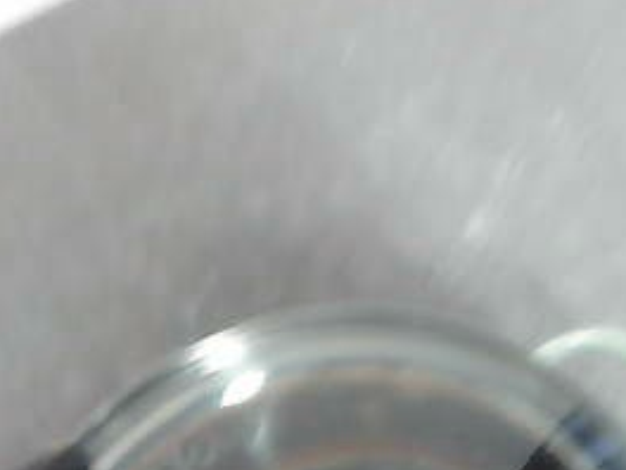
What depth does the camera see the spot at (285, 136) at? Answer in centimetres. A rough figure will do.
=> 62 centimetres.
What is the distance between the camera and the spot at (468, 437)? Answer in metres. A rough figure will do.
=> 0.41 metres.
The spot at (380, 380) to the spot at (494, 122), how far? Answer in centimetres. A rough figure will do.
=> 24 centimetres.
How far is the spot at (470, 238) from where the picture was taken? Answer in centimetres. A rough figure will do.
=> 57 centimetres.
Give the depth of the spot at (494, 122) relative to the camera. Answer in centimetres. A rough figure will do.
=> 61 centimetres.
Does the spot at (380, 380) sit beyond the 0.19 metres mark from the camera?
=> Yep.
